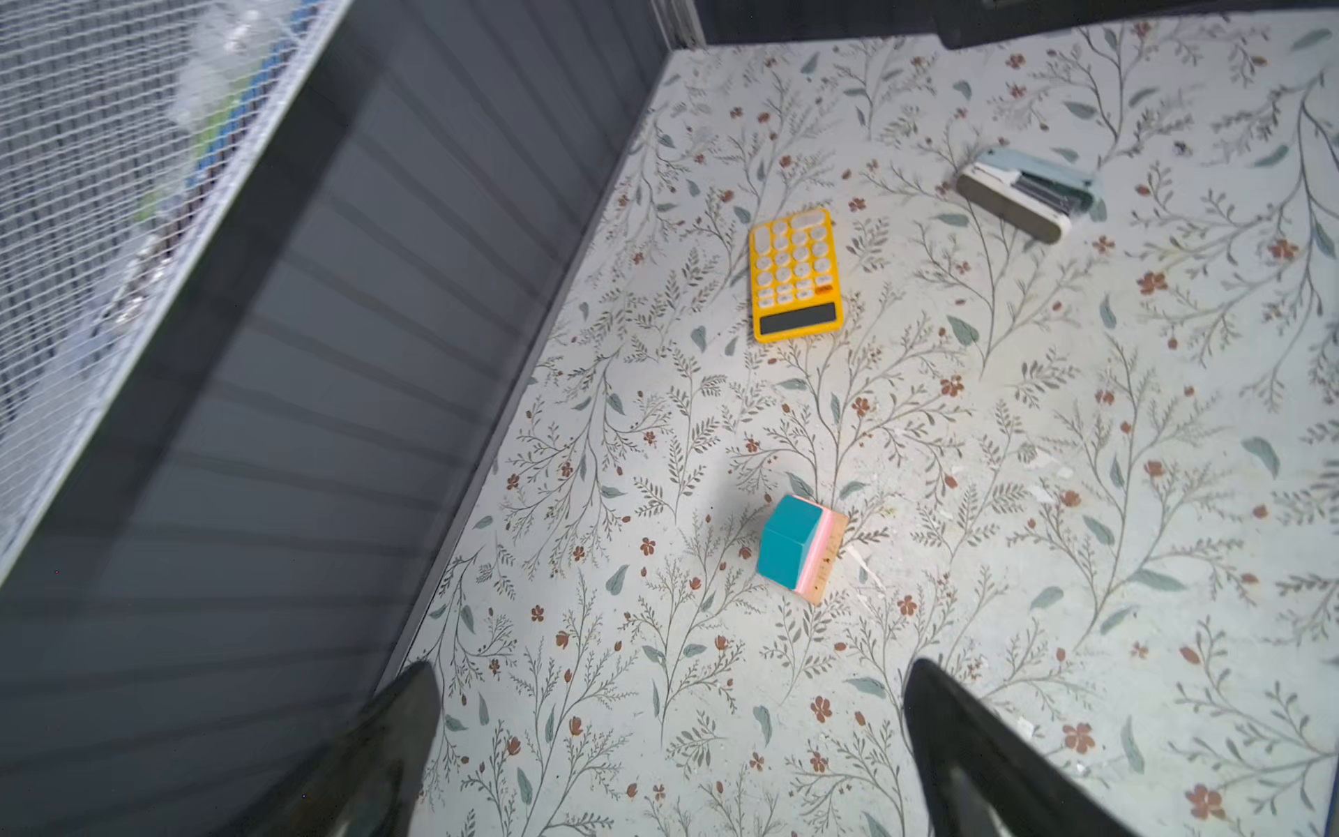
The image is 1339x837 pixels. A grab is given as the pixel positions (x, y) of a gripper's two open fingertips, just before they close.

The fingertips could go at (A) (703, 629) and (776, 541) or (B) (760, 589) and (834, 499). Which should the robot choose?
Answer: B

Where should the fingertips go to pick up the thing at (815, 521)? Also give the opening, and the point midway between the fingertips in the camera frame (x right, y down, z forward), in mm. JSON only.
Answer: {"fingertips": [[758, 526], [834, 561]], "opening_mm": 59, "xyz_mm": [92, 86, 348]}

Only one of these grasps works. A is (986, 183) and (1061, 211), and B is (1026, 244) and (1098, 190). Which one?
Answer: B

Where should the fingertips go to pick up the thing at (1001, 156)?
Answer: [[969, 225], [1034, 150]]

